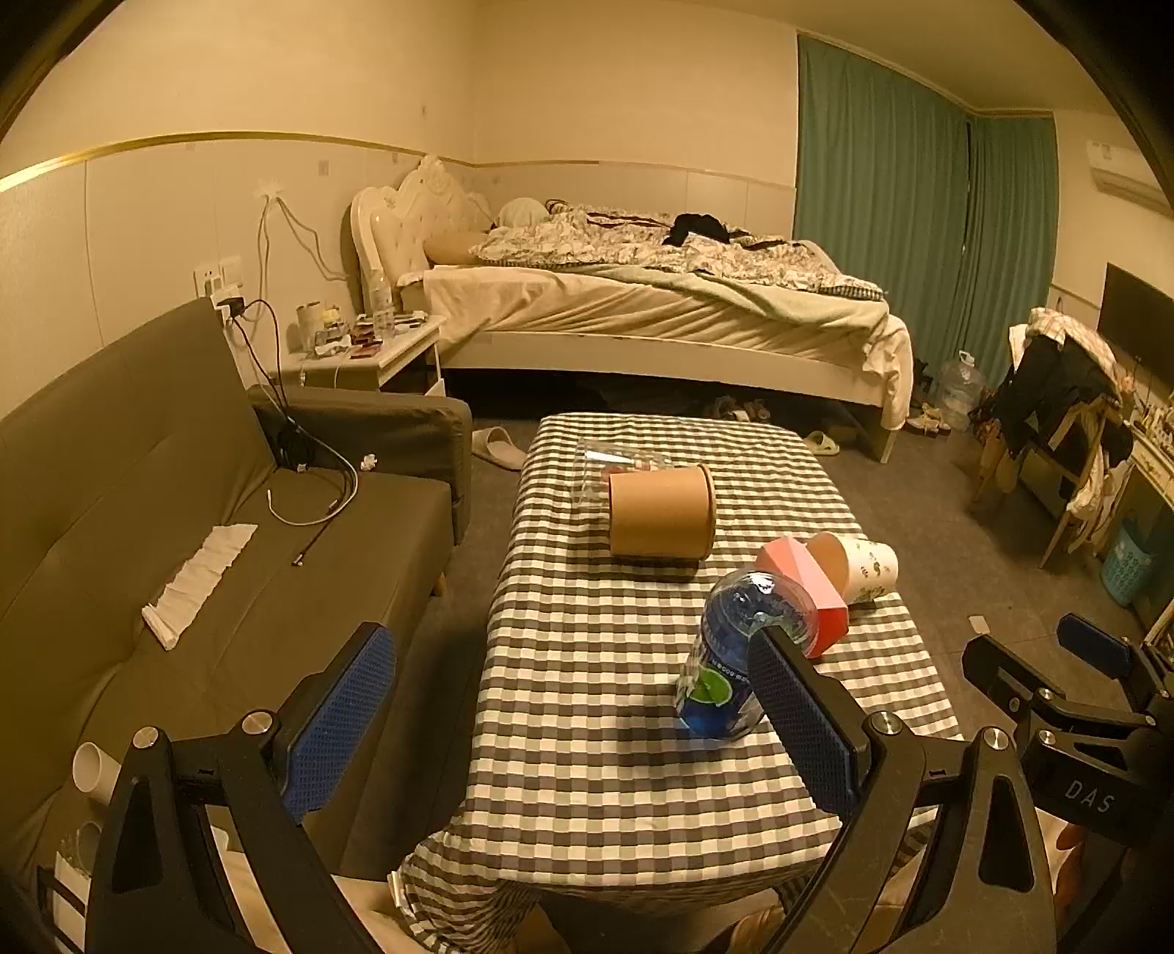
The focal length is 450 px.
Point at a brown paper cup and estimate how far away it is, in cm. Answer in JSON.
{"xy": [662, 511], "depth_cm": 36.8}
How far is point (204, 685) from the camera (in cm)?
45.0
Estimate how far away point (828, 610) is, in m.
0.287
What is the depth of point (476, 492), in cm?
134.8
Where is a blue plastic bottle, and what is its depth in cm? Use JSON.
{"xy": [715, 697], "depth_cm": 24.4}
